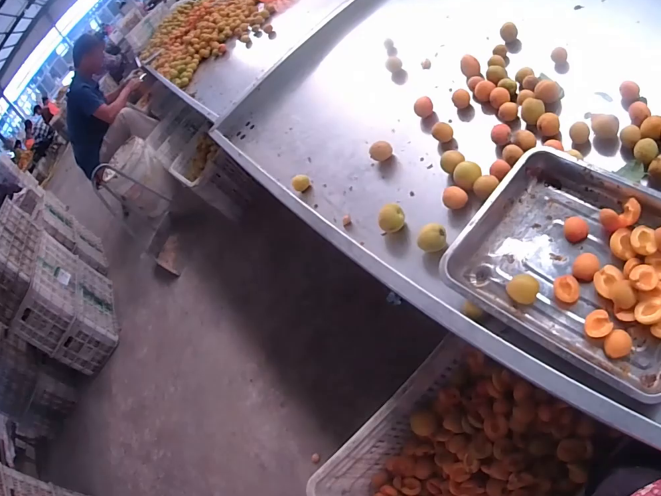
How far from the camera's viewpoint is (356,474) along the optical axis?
73.7 centimetres

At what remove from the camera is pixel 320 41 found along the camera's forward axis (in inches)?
46.81

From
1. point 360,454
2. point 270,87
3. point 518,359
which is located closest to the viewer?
point 518,359

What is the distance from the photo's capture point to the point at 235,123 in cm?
119.7

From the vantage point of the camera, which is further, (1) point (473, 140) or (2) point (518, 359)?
(1) point (473, 140)

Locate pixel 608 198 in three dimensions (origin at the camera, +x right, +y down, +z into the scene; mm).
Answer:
(383, -60, 470)

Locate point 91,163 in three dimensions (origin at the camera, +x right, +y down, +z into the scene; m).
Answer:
(-1.545, -0.424, 2.210)

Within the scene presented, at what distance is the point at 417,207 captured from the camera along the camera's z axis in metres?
0.687

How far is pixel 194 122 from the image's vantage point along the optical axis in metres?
1.912

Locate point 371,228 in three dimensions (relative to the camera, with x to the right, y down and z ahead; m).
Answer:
(0.072, -0.034, 0.720)

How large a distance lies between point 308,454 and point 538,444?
674 millimetres

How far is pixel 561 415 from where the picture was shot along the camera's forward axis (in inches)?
20.93

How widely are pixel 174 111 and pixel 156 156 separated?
1.156 feet

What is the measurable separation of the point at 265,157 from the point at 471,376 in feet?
2.363

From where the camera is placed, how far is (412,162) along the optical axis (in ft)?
2.428

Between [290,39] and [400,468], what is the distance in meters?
1.532

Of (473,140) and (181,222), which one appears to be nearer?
(473,140)

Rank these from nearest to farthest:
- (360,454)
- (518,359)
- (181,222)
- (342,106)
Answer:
(518,359) → (360,454) → (342,106) → (181,222)

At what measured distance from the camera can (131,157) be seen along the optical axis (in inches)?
77.69

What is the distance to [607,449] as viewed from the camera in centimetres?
46.9

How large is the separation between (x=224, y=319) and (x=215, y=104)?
2.532 feet

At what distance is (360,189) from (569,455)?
0.606 m
